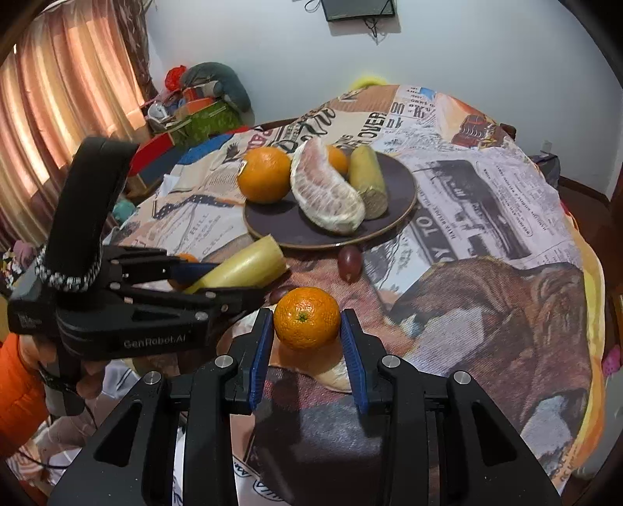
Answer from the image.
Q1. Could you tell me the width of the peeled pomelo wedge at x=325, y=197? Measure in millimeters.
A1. 49 mm.

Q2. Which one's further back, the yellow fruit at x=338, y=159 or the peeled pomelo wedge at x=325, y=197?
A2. The yellow fruit.

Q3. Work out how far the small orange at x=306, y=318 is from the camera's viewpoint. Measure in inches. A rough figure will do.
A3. 4 in.

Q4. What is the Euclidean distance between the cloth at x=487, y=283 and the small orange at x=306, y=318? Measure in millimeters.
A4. 148 mm.

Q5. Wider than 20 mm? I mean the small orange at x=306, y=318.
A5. Yep.

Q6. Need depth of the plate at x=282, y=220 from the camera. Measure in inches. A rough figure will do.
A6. 10 in.

